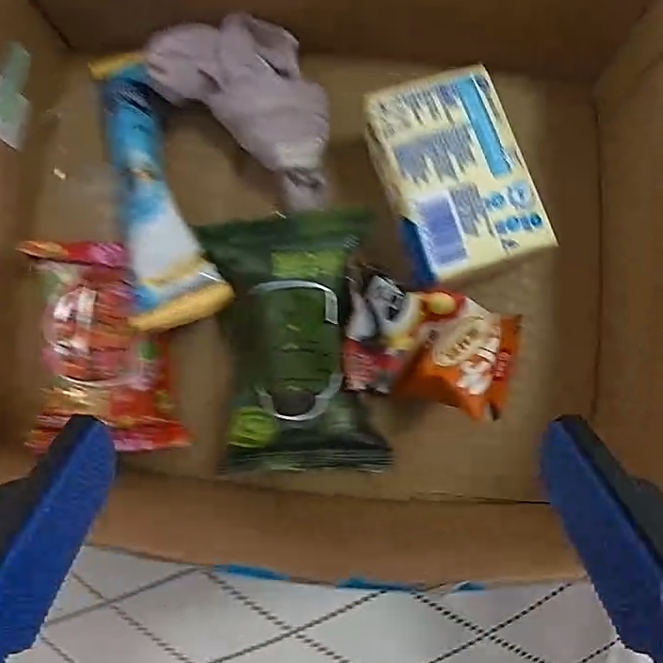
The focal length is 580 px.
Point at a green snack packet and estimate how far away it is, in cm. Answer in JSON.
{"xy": [296, 416], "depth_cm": 23.9}
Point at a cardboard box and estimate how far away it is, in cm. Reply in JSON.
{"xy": [589, 47], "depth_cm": 26.8}
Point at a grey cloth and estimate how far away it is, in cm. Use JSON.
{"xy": [237, 68], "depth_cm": 26.4}
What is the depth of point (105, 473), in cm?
10.4
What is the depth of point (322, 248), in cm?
24.9
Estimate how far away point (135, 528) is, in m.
0.184
